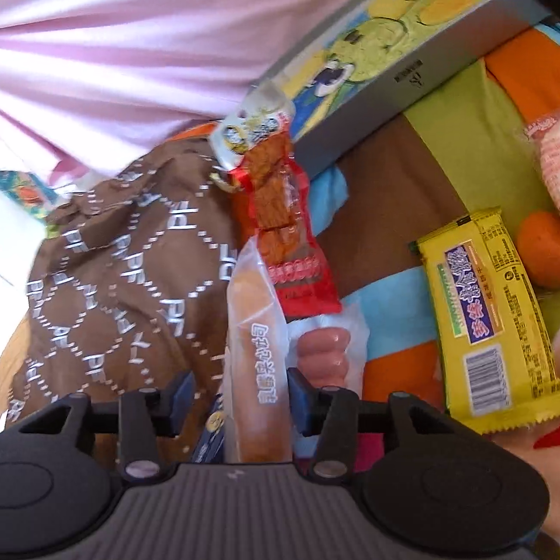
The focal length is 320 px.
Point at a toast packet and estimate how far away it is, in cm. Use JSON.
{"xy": [256, 345], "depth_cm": 13.3}
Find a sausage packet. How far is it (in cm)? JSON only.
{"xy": [325, 353], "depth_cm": 16.3}
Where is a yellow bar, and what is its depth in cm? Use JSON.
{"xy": [493, 319], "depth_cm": 10.1}
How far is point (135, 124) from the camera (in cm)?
44.6
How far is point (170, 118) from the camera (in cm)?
42.1
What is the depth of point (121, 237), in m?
0.352
